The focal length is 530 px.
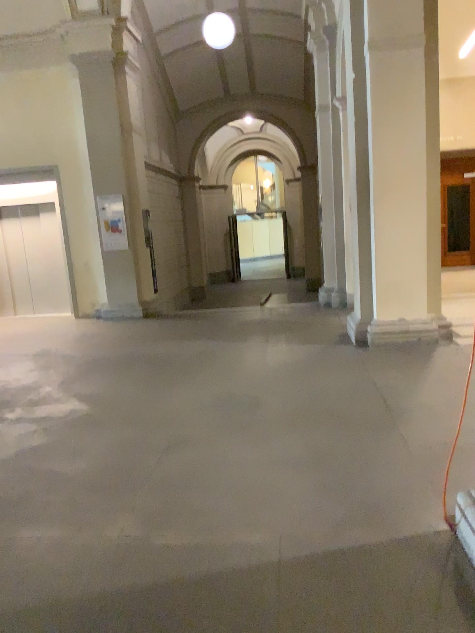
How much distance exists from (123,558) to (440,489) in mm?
1523

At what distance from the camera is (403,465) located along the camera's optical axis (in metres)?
3.07

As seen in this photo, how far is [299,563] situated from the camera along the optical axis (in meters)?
2.27

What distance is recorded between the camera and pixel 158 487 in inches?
119

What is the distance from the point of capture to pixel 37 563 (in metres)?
2.41

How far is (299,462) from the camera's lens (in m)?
3.21

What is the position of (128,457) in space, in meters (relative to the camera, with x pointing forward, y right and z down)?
(3.46, -0.71, 0.97)

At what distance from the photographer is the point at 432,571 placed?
7.07 ft

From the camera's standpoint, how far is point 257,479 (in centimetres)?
303

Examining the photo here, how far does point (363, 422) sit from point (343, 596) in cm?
177

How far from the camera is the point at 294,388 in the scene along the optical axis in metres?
4.62

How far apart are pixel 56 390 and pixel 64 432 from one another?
110cm

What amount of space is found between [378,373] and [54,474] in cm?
292

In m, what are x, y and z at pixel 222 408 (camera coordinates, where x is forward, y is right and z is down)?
(4.28, -0.11, 0.80)

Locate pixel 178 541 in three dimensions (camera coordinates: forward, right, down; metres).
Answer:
(2.50, -0.28, 1.10)

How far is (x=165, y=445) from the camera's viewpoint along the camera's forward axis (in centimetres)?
362

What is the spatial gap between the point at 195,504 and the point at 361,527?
871 millimetres
